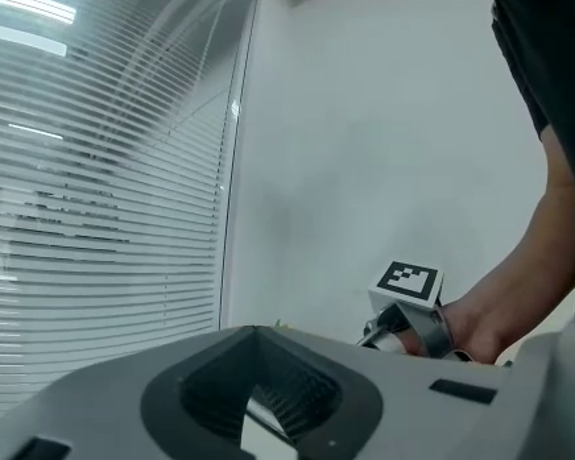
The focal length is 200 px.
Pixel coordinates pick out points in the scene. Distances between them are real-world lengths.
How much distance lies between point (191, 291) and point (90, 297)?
247 millimetres

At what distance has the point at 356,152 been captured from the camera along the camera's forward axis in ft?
2.254

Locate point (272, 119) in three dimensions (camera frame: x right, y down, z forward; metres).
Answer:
(-0.056, -0.478, 0.788)

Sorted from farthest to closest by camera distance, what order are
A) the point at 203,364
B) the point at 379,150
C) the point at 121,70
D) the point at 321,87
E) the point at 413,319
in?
the point at 321,87 → the point at 379,150 → the point at 121,70 → the point at 413,319 → the point at 203,364

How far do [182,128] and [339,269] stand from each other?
66.9 centimetres

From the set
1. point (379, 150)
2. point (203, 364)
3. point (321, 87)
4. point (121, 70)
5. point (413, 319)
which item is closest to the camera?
point (203, 364)

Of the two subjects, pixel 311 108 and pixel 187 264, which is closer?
pixel 187 264

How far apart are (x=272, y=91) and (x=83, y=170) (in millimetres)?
812

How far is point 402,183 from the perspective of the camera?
61.0 cm

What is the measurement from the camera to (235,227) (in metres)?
0.610

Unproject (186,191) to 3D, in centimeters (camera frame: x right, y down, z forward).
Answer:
(-26.1, -10.1, 47.0)

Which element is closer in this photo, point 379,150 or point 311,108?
point 379,150

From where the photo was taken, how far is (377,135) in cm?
65.0

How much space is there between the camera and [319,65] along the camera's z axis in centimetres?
77.2

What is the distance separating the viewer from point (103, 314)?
288 mm

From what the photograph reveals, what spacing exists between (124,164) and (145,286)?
0.281 meters

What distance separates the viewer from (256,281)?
69.3 cm

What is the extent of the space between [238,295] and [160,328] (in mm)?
267

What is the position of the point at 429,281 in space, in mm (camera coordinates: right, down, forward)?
(135, 48, 169)

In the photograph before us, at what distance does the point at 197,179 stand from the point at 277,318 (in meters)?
0.625

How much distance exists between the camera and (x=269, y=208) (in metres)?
0.767

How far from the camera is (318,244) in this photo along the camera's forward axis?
74.4cm
